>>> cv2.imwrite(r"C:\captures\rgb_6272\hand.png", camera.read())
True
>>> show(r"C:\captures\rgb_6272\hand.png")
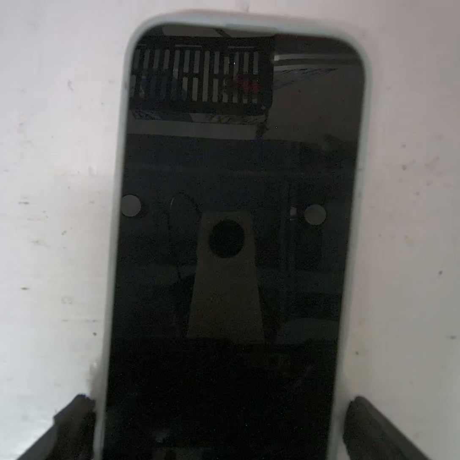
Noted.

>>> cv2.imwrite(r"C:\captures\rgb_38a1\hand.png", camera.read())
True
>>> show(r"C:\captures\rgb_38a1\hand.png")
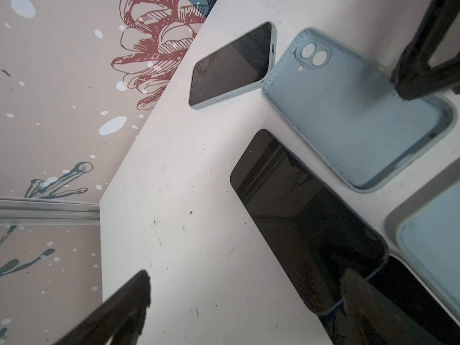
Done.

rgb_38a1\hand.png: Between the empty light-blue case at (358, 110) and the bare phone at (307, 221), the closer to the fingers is the bare phone.
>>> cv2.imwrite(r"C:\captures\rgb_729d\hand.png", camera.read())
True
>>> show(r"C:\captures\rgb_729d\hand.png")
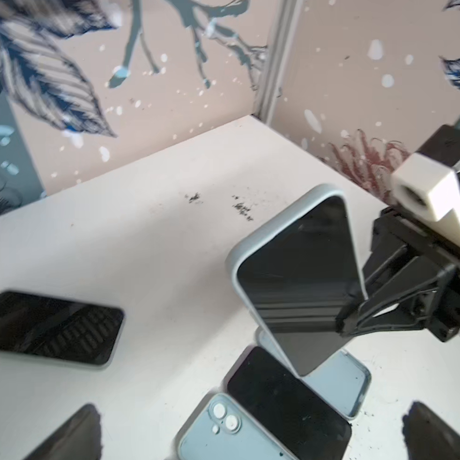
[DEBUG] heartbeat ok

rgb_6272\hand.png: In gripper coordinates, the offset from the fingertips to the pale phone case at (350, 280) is 4 cm to the right, 4 cm up and 2 cm forward.
